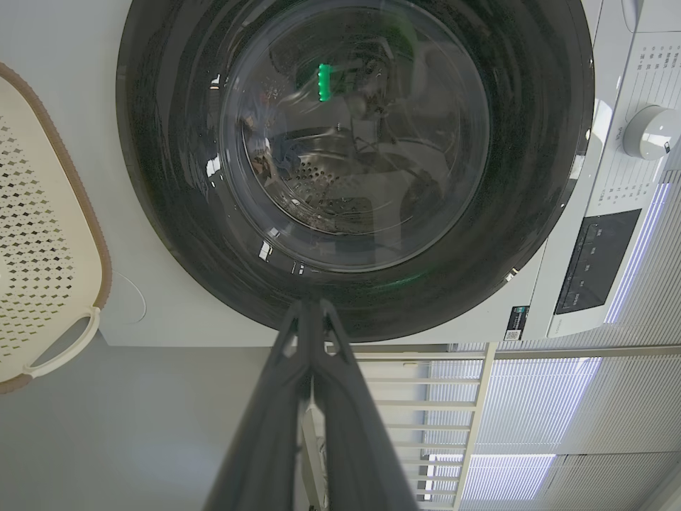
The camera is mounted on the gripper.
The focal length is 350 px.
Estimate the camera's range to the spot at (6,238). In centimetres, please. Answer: Roughly 39.4cm from the viewpoint.
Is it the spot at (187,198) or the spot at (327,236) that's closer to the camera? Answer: The spot at (187,198) is the nearer one.
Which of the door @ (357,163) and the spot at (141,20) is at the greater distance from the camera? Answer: The more distant is the door @ (357,163).
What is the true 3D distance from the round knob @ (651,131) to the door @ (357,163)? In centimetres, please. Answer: About 28.6cm, straight-line.
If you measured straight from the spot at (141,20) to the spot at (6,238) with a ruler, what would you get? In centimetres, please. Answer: Somewhere around 32.3cm.
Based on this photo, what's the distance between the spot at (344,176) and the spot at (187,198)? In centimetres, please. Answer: That's roughly 18.3cm.
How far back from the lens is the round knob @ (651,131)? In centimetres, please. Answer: It's about 32.6cm away.
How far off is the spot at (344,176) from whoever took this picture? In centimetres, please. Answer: The camera is 42.0cm from the spot at (344,176).
